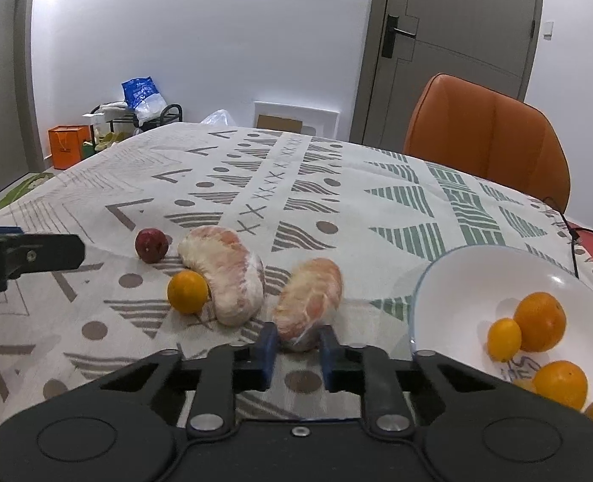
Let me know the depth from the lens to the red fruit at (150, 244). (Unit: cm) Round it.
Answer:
About 21 cm.
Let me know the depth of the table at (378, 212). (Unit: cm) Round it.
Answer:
About 30 cm.
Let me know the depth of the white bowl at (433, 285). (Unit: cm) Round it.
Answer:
About 17 cm.
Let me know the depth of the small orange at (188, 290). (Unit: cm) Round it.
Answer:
About 17 cm.
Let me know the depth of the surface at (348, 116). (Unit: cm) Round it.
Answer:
About 156 cm.
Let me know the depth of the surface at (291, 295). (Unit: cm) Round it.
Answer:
About 16 cm.
